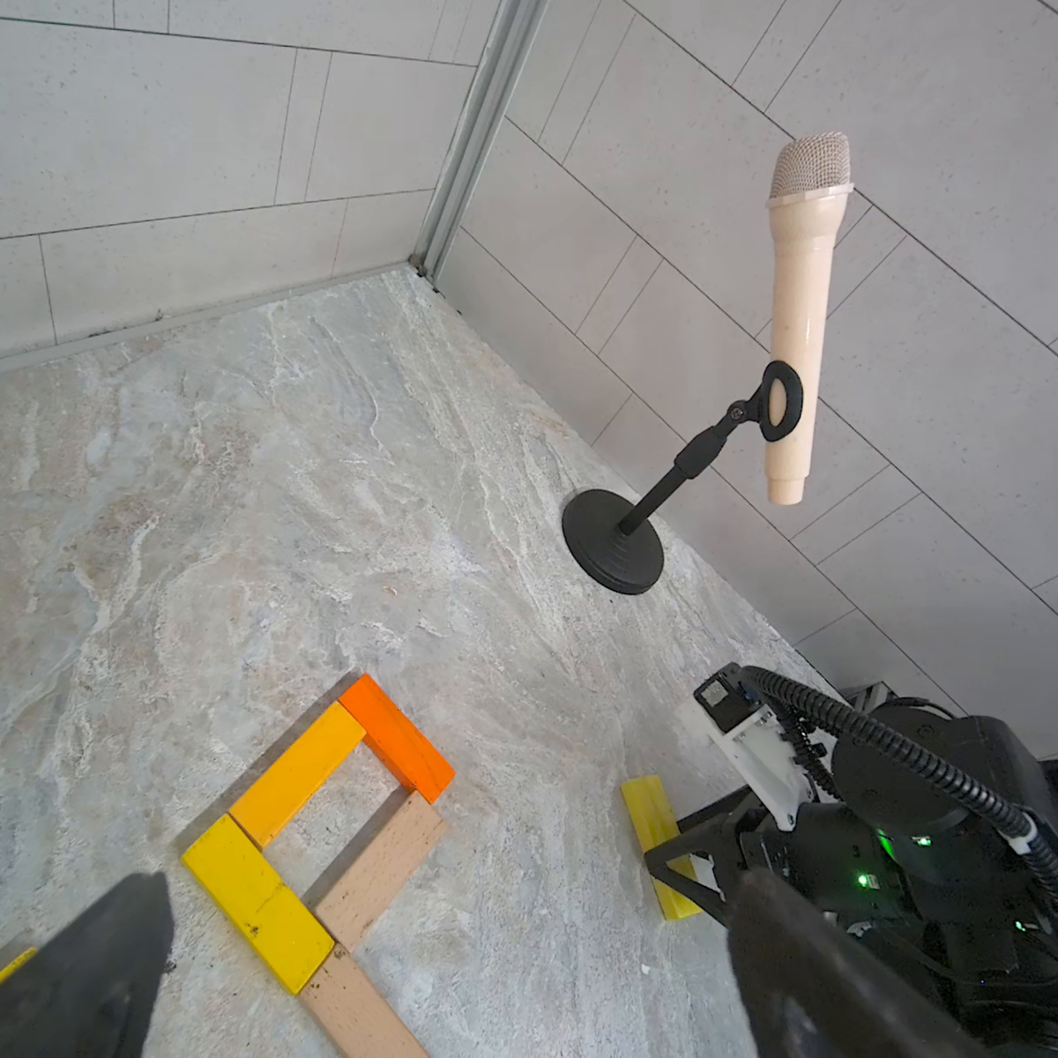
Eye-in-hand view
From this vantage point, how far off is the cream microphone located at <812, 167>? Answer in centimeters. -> 37 cm
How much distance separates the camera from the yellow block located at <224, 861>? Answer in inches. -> 12 in
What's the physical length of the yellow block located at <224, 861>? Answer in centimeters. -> 9 cm
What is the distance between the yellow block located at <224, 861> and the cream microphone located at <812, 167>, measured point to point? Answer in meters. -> 0.52 m
